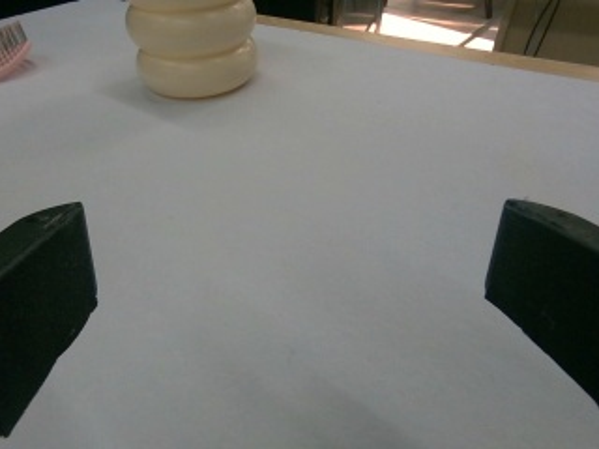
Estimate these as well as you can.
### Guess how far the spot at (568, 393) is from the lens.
0.142 meters

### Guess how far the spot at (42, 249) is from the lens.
0.068 meters

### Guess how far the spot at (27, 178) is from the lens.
0.239 meters

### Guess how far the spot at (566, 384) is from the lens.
0.144 meters

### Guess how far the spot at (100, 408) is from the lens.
0.133 meters

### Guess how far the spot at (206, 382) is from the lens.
0.142 meters

